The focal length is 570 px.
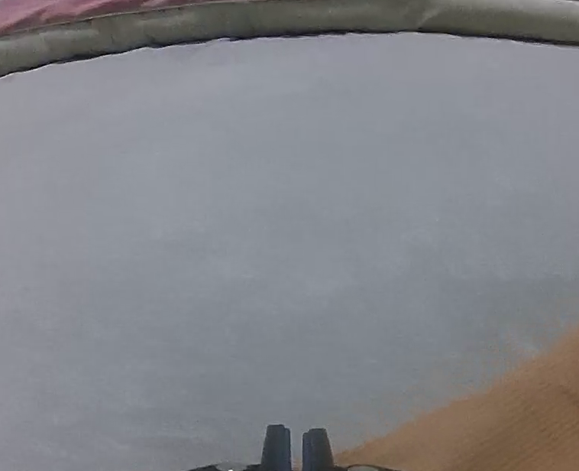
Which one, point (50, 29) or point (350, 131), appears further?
point (50, 29)

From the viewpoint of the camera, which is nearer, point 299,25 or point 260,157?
point 260,157

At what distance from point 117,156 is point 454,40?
52.6cm

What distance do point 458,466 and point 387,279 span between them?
0.109m

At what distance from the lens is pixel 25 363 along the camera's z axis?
205mm

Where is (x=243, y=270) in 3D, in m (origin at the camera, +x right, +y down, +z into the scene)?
(-0.021, 0.015, 0.254)

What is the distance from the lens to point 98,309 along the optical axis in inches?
9.24

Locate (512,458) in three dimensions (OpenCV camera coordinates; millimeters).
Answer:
(63, 62, 143)

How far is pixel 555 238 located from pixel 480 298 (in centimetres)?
7.4

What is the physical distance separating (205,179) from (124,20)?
0.554 m

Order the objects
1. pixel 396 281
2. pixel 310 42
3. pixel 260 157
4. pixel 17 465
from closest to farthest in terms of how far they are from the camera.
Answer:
pixel 17 465, pixel 396 281, pixel 260 157, pixel 310 42

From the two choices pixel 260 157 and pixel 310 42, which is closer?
pixel 260 157

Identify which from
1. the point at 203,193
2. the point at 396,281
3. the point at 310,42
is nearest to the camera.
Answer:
the point at 396,281

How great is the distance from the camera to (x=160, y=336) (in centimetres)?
21.5

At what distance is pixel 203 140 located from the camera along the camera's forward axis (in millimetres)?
412

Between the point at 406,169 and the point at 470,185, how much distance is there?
4.2cm

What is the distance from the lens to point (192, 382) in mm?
192

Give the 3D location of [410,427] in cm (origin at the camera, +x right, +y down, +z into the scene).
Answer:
(3.6, 5.6, 15.7)

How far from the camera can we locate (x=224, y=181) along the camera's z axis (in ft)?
1.128

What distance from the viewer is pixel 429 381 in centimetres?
18.5

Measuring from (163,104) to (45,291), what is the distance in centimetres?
30.4

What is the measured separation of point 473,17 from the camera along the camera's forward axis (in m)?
0.758

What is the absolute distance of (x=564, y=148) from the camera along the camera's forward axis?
0.375 metres
